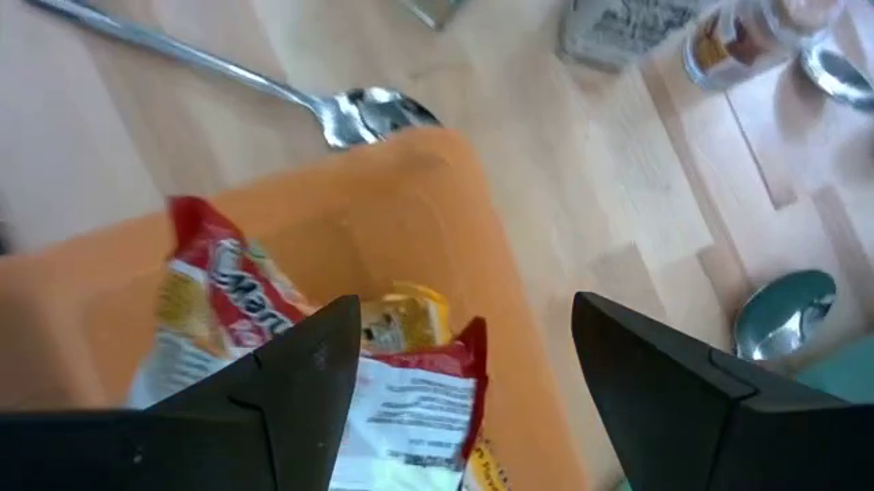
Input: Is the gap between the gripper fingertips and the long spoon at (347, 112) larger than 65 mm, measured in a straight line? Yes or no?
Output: Yes
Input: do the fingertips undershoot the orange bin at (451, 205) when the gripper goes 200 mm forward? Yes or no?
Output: No
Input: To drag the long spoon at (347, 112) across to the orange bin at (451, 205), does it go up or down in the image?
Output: Down
